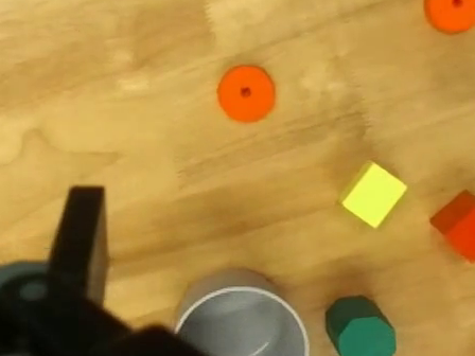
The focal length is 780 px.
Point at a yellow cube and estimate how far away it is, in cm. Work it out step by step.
Position in the image: (377, 189)
Opposite edges: (358, 216), (388, 173)
Span in the image = √((388 − 358)² + (216 − 173)²) = 52 px
Actual span ≈ 3.4 cm
Depth = focal length × actual span / span in the image = 780 × 3.4 / 52 = 51.0 cm
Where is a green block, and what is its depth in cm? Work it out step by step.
Position in the image: (358, 326)
Opposite edges: (335, 346), (386, 319)
Span in the image = √((386 − 335)² + (346 − 319)²) = 58 px
Actual span ≈ 3.7 cm
Depth = focal length × actual span / span in the image = 780 × 3.7 / 58 = 49.8 cm
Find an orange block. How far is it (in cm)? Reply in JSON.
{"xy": [467, 220], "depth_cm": 49.8}
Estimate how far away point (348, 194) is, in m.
0.502
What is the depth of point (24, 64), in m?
0.513
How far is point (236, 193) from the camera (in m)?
0.527
